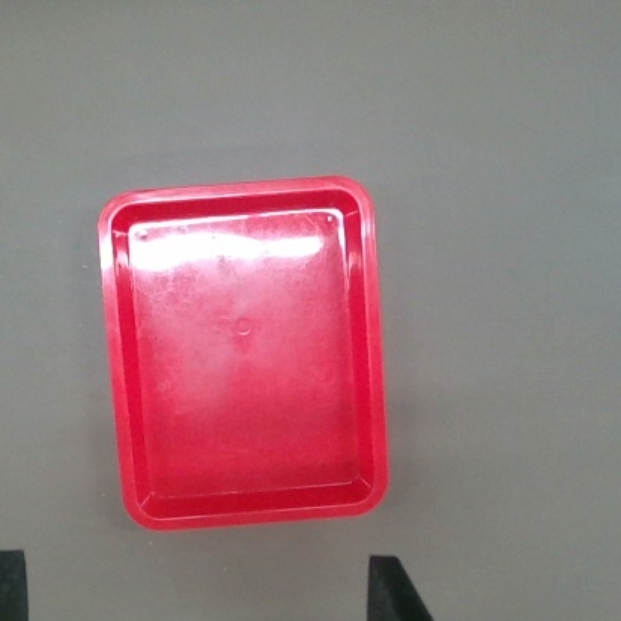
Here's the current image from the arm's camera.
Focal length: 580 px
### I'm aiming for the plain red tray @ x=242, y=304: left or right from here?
From what I can see, right.

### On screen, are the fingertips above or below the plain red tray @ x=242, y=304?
The fingertips appear below the plain red tray @ x=242, y=304 in the image.

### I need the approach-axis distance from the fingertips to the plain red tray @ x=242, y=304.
43.6 cm forward.

